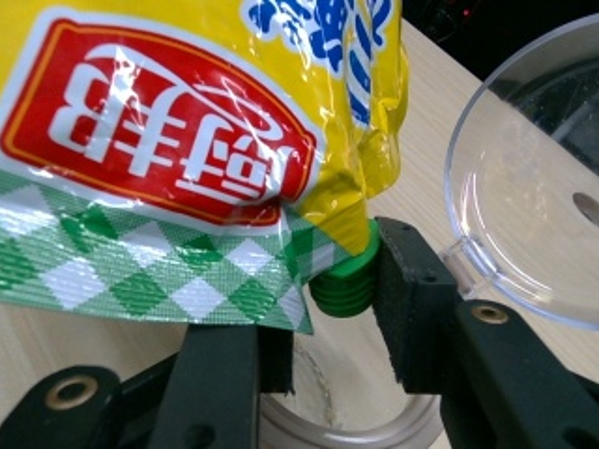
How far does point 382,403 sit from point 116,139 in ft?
0.631

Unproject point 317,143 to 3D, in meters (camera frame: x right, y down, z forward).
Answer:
(0.003, -0.016, 0.078)

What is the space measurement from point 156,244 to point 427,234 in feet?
0.872

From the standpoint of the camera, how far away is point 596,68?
112 millimetres

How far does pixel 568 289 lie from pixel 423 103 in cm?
35.0

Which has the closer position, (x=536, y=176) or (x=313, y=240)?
(x=313, y=240)

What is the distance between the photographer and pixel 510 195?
13.1 centimetres

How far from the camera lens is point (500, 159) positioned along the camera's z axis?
131 mm

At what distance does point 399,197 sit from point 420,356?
0.248 metres

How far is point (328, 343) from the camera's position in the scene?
0.218m

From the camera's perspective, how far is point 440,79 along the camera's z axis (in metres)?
0.485

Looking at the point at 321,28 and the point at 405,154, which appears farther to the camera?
the point at 405,154

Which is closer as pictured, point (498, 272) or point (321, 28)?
point (321, 28)

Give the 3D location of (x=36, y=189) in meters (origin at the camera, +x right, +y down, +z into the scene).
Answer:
(-0.035, -0.005, 0.053)

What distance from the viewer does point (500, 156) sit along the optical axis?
13.1 cm

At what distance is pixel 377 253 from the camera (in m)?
0.091

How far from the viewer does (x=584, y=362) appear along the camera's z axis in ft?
0.904
